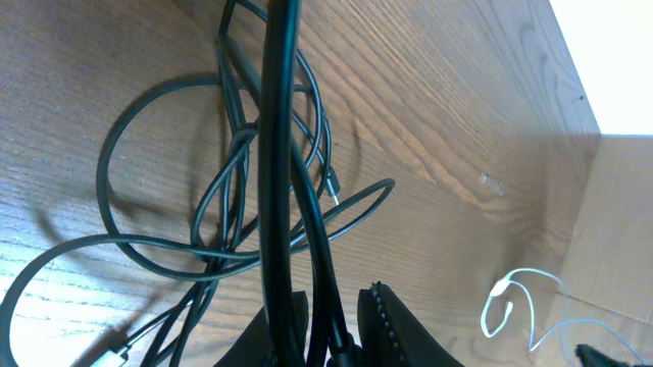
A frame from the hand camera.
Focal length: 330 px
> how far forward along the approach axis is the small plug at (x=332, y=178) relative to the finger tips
179 mm
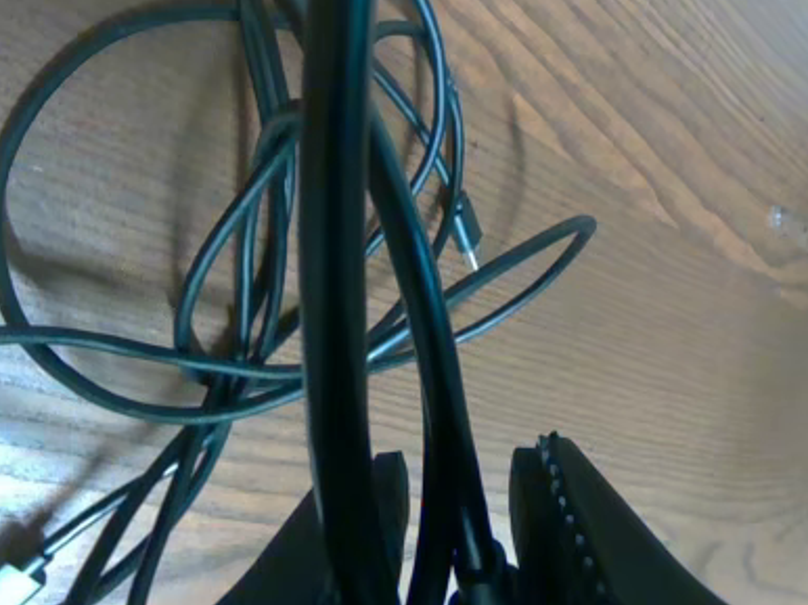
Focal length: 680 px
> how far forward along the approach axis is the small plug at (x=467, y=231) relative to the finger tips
178 mm
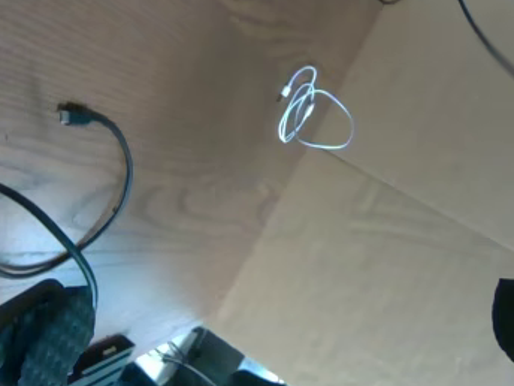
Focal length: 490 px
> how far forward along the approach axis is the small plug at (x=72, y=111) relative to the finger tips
236 mm
